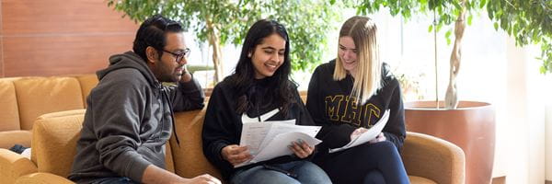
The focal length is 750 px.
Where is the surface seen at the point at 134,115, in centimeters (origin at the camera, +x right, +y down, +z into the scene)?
(-47, 8, 246)

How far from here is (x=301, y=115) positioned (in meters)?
3.11

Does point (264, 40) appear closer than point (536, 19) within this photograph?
Yes

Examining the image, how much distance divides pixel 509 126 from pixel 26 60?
403 centimetres

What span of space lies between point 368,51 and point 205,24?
2.28 meters

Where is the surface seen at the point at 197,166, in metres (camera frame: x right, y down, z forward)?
(-0.31, 0.30, 2.97)

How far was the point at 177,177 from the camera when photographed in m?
2.33

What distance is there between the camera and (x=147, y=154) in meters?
2.58

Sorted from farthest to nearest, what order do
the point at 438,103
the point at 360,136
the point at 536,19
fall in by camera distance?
the point at 438,103, the point at 536,19, the point at 360,136

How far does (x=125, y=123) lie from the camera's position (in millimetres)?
2408

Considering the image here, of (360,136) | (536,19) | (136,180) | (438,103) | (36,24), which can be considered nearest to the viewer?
(136,180)

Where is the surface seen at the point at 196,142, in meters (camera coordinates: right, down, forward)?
(-0.32, 0.20, 2.99)

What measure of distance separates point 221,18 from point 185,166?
2.10 meters

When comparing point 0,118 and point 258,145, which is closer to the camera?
point 258,145

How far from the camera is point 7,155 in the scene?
275cm

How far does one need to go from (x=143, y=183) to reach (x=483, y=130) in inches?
85.5

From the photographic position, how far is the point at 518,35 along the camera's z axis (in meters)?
4.11

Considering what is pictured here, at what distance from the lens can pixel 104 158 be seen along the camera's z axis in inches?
94.4

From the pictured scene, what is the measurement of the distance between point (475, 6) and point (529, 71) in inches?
32.3

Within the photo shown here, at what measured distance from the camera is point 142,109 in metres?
2.54

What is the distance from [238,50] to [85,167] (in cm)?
406

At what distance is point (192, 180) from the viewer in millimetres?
2301
